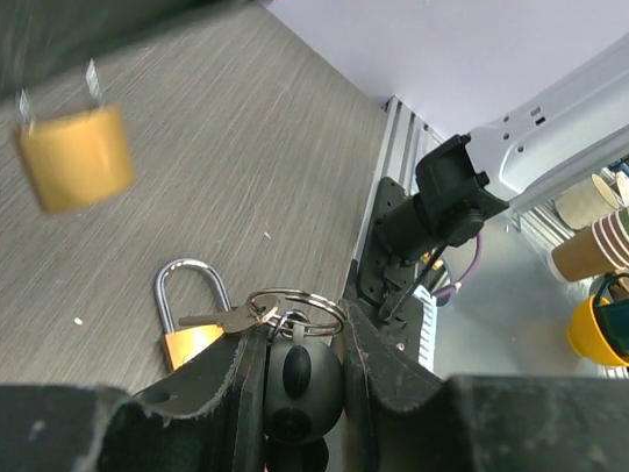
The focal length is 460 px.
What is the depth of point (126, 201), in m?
0.360
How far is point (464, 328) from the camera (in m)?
0.559
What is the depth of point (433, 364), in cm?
48.9
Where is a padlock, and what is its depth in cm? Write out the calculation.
Position in the image: (76, 158)
Edges: (22, 161), (121, 120)
Size in pixels = √((121 − 22)² + (161 − 120)²) = 107 px
Actual size ≈ 3.1 cm
Distance = focal length × actual size / size in pixels = 460 × 3.1 / 107 = 13.3 cm
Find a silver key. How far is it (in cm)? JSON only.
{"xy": [257, 312], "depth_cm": 12.6}
